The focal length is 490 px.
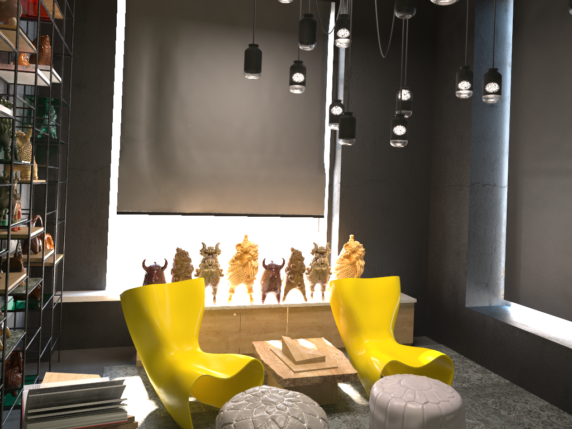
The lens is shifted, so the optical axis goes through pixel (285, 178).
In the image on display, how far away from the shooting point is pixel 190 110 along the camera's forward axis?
503 cm

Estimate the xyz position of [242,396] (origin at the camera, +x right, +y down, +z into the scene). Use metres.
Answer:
(-0.27, 1.33, 3.01)

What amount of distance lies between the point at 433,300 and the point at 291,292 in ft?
5.29

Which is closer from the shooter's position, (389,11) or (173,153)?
(173,153)

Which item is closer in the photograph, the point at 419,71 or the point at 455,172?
the point at 455,172

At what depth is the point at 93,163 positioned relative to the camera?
4.78 metres

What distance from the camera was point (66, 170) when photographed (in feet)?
14.5

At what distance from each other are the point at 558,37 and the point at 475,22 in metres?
0.80

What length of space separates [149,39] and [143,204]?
1.64 m

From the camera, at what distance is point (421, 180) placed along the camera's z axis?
5.56 metres

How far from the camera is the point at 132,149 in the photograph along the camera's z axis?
16.0 feet

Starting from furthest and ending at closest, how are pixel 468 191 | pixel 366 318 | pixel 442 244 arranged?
1. pixel 442 244
2. pixel 468 191
3. pixel 366 318

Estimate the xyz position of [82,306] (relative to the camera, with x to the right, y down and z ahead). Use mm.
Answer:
(-1953, 1234, 4753)

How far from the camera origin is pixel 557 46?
177 inches

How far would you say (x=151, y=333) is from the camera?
3546 millimetres

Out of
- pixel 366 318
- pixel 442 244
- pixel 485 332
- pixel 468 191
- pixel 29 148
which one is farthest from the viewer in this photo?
pixel 442 244

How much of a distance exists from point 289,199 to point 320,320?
4.32ft

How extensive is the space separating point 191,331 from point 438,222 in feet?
9.84

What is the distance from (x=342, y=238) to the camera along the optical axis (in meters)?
5.29

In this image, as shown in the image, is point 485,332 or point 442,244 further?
point 442,244

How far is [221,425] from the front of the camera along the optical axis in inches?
110

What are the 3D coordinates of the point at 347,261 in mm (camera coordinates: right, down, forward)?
(599, 805, 4794)

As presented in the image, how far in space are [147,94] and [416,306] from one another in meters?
3.70
